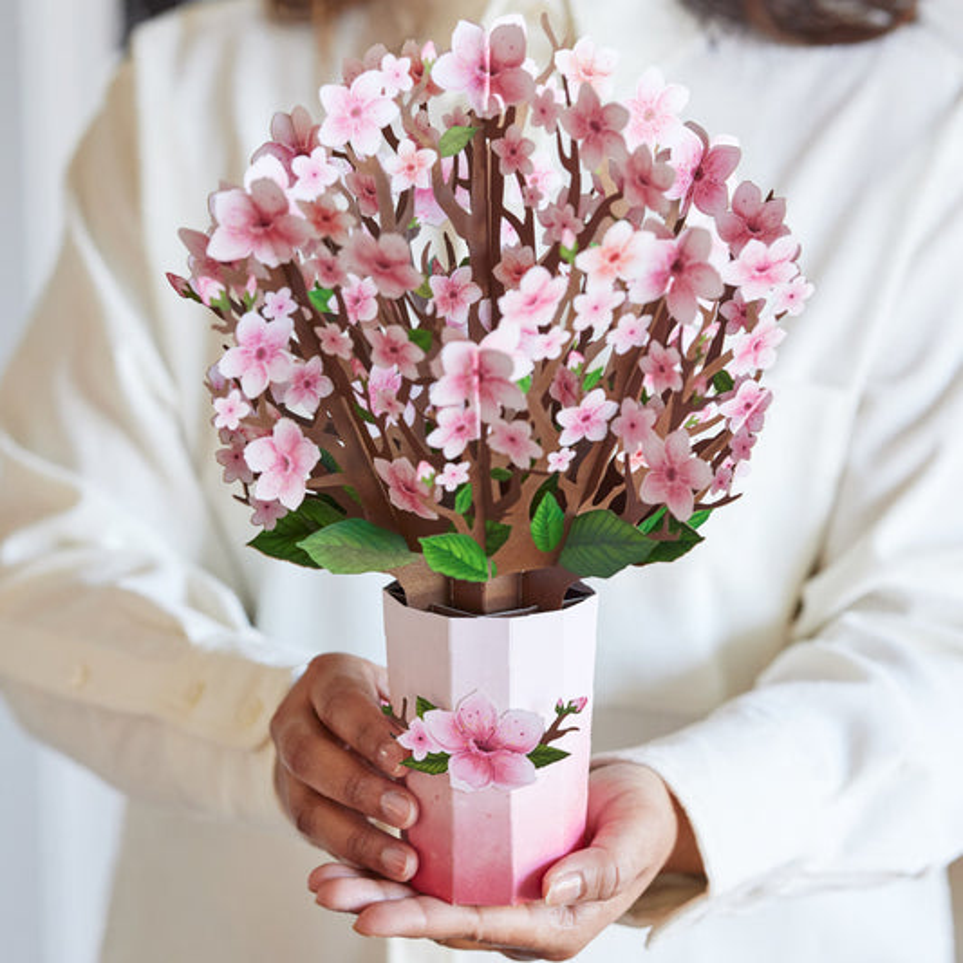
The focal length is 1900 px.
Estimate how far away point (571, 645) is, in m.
0.667
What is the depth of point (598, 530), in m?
0.631
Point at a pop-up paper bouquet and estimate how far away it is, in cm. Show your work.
Location: (490, 389)
Endpoints: (483, 902), (497, 28)
Span in pixels = √((497 − 483)² + (902 − 28)²) = 874 px
Actual span ≈ 28.9 cm
Distance from the camera = focal length × actual span ÷ span in pixels = 1900 × 28.9 ÷ 874 = 62.8 cm
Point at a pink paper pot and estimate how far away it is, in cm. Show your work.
Location: (495, 741)
Endpoints: (492, 904), (495, 618)
Span in pixels = √((495 − 492)² + (904 − 618)²) = 286 px
Actual span ≈ 10.0 cm
Distance from the camera = focal length × actual span ÷ span in pixels = 1900 × 10.0 ÷ 286 = 66.4 cm
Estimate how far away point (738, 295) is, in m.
0.633
